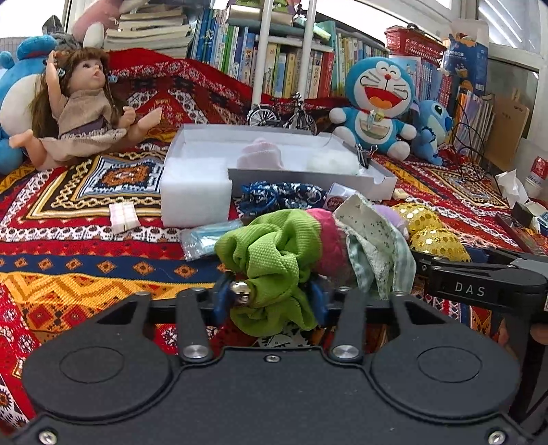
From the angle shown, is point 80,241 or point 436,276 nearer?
point 436,276

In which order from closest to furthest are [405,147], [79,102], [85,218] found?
[85,218]
[79,102]
[405,147]

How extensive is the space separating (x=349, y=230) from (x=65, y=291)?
7.80 inches

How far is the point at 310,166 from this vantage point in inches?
12.51

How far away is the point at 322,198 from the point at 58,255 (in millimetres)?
236

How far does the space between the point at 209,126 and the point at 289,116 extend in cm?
22.0

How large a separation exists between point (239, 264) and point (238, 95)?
51.0 cm

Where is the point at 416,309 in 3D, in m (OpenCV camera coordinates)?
(0.055, 0.036, 0.081)

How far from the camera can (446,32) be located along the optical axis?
2.052ft

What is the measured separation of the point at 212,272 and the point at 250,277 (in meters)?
0.061

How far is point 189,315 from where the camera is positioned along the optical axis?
0.256 feet

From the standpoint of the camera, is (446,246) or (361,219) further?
(446,246)

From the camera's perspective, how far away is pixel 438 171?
540 millimetres

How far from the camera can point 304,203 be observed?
0.213 meters

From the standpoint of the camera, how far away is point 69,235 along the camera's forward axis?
182 millimetres

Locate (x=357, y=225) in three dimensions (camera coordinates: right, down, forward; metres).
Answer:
(0.053, 0.006, 0.153)

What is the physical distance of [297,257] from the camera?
0.431 feet

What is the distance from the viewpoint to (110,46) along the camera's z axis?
1.182ft

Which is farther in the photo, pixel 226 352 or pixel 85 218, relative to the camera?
pixel 85 218

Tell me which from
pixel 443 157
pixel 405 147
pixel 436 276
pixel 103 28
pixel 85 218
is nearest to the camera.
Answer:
pixel 436 276

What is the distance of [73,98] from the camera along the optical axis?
28.9 cm

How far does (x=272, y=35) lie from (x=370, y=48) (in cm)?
31.3

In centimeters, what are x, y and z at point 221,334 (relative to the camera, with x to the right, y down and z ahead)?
(-2.9, 6.9, 13.6)
